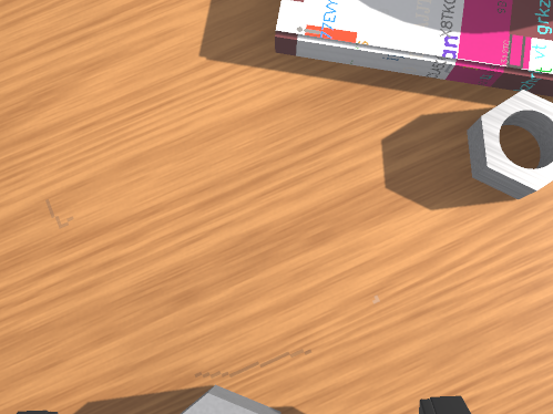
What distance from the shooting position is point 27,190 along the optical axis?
5.27 inches

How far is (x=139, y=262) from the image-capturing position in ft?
0.43

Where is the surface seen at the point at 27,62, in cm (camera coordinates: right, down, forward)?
(-5.9, -3.4, 13.9)

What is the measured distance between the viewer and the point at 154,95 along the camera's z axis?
0.452 ft

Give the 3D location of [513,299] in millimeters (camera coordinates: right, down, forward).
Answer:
(51, 20, 129)

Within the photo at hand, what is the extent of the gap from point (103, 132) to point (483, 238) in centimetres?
8.9

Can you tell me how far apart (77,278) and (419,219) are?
0.252 feet

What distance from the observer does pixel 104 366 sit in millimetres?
127

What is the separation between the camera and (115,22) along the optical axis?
0.463ft

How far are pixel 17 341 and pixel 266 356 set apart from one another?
0.177 ft

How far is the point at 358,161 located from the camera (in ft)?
0.44

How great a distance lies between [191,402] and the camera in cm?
12.6

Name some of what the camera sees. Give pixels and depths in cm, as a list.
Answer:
- nut [545,132]: 13.0 cm

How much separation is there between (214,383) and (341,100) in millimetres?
69

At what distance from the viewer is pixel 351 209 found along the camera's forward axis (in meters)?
0.13
